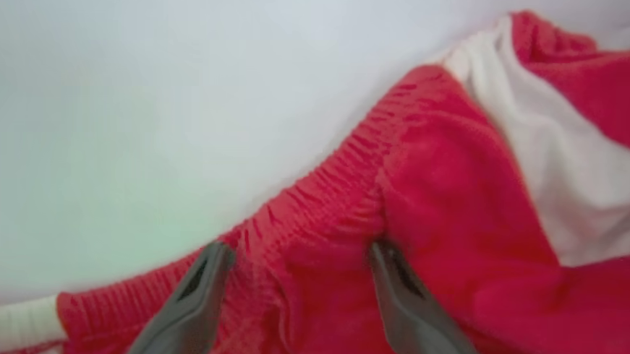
Input: Is the spot at (315, 120) at less than 10 inches from the camera? Reply YES or NO.
Output: YES
Input: How far from the camera would you say the spot at (368, 17) is? Give it in inches.
Output: 4.5
Input: Need depth of the spot at (347, 43) from the camera. Give it in inches.
Output: 4.5
Input: What distance is there between the spot at (315, 120) and the spot at (347, 43)? Give it in inches.
Output: 1.0
Input: Give me the range from the camera to the spot at (322, 23). Give it in inches.
Output: 4.4
Input: the camera and the spot at (325, 116) less than 7.1 inches apart? Reply YES or NO.
Output: YES
